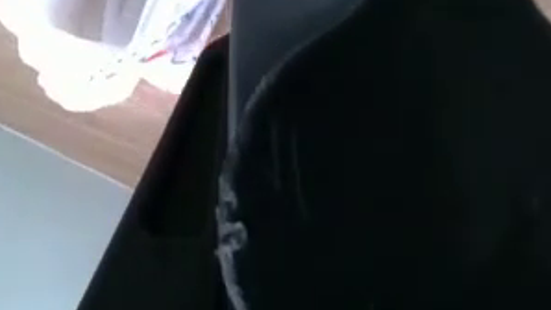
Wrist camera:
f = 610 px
Q1. Of the surface at [32, 30] and the surface at [78, 231], is the latter farther from the camera?
A1. yep

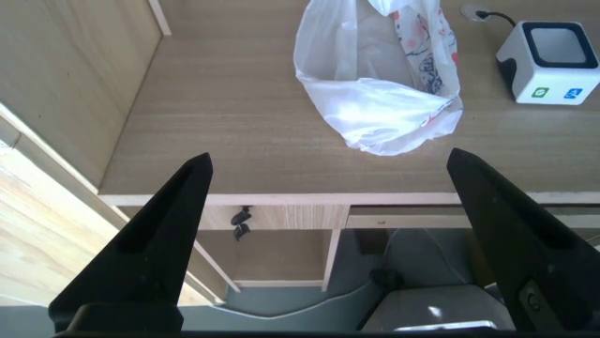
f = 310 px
Q2. Of the surface at [157, 20] and the surface at [72, 76], is the latter farther from the camera?
A2. nope

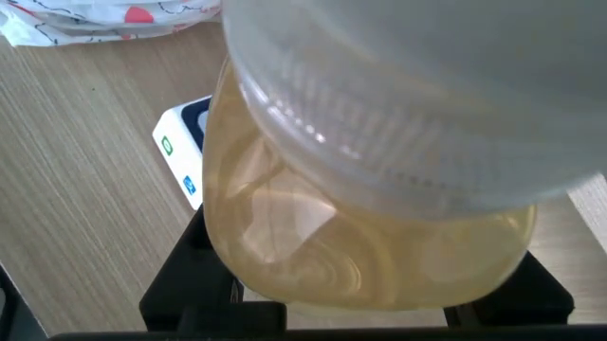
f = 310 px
Q3. Of the surface at [208, 68] and the scanner @ [185, 151], is the latter farther from the camera?
A3. nope

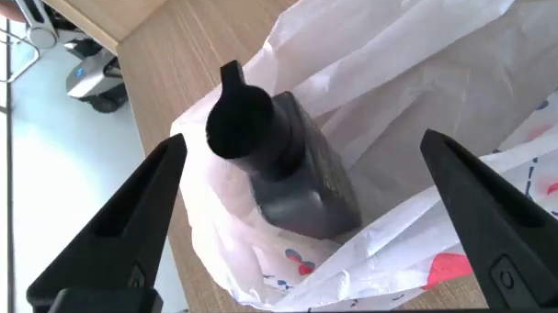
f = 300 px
Q4. Of the bag @ [426, 68] and the bottle @ [292, 168], is the latter farther from the camera?
A4. nope

